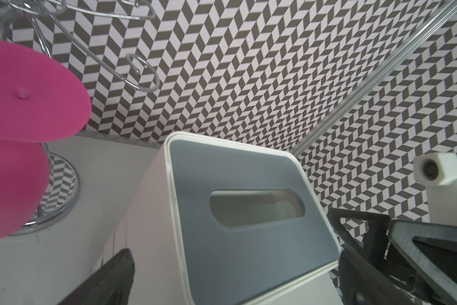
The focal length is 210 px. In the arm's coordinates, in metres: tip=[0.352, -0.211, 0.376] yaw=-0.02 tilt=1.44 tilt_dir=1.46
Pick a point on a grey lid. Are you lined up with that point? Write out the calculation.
Grey lid: pixel (250, 243)
Where the gripper would land if lowered straight down: (183, 284)
Offset right in the image ≈ 0.050 m
Offset up in the image ≈ 0.035 m
Image right, in the arm's axes = (cos(yaw), sin(yaw)) = (cos(-0.02), sin(-0.02)) = (1.000, -0.020)
Image up, in the arm's axes = (-sin(yaw), cos(yaw)) = (0.020, 1.000)
Move = offset right × image right + offset up × image up = 0.050 × (1.000, -0.020) + 0.035 × (0.020, 1.000) = (0.051, 0.034) m
Target = tip + move = (0.352, -0.211) + (0.051, 0.034) = (0.403, -0.177) m
Length of the move = √(0.051² + 0.034²) = 0.061 m
Lined up (within 0.02 m)? 0.061 ≥ 0.02, so no
